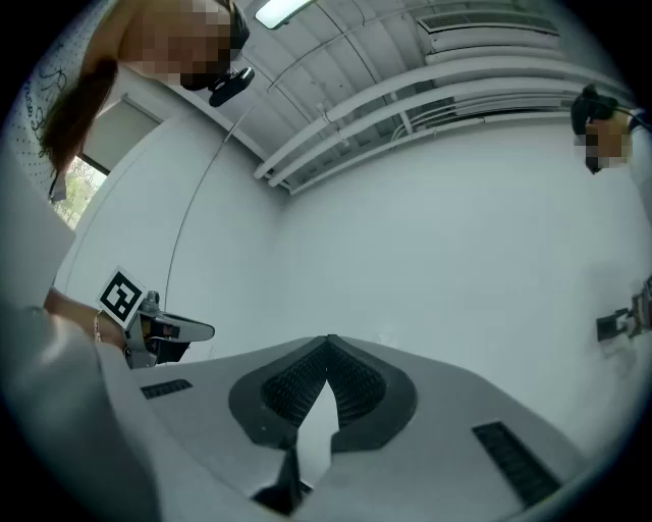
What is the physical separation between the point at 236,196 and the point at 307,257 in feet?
2.64

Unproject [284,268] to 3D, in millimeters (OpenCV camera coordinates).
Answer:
(-324, 60, 1172)

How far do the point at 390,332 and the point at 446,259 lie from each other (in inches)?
15.43

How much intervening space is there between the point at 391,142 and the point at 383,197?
46.0 cm

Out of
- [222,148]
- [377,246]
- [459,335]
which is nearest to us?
[459,335]

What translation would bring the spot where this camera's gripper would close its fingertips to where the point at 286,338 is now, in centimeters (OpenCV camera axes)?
(-24.9, 45.2, 81.0)

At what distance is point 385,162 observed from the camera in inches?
37.22

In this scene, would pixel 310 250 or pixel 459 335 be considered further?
pixel 310 250

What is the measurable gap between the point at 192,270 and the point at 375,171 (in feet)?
4.64

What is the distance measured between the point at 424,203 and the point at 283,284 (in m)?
1.04

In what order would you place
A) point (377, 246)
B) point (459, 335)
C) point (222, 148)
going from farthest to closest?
point (222, 148) → point (377, 246) → point (459, 335)

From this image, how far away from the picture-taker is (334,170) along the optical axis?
1.17 metres

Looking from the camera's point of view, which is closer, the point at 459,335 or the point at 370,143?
the point at 459,335

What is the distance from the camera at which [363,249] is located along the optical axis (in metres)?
0.82

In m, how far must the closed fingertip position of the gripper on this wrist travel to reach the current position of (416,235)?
0.73

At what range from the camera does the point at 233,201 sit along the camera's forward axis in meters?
1.10

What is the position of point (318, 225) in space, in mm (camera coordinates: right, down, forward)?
(-59, -259, 1112)

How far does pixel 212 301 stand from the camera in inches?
35.14

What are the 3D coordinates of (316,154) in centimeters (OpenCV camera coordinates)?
(-7.8, -82.5, 105.0)

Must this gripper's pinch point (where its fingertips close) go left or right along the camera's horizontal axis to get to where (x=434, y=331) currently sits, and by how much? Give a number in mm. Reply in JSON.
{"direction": "right", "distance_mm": 427}

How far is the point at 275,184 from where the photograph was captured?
4.373 feet

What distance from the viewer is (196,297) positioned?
0.81 metres

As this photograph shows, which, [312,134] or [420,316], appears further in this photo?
[312,134]

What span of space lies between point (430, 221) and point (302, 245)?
847 millimetres

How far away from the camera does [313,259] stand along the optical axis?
102.2 centimetres

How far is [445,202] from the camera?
0.61 m

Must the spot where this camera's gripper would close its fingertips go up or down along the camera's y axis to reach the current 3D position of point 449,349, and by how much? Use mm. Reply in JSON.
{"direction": "down", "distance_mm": 277}
